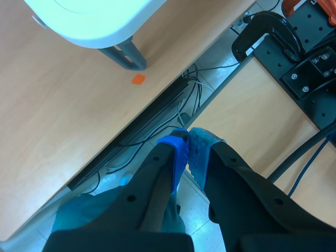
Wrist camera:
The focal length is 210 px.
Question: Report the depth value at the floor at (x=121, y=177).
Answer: Relative to the camera, the floor at (x=121, y=177) sits at a depth of 1158 mm.

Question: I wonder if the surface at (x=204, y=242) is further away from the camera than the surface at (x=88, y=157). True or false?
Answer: True.

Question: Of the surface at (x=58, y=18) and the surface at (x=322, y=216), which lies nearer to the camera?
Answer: Comparing how far the surface at (x=58, y=18) and the surface at (x=322, y=216) are from the camera, the nearer is the surface at (x=58, y=18).

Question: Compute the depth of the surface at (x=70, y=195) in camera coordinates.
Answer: The depth of the surface at (x=70, y=195) is 780 mm.

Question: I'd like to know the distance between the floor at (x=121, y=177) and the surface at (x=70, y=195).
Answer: Between the floor at (x=121, y=177) and the surface at (x=70, y=195), the distance is 394 mm.

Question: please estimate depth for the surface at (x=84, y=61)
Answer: From the look of it, the surface at (x=84, y=61) is 409 mm from the camera.

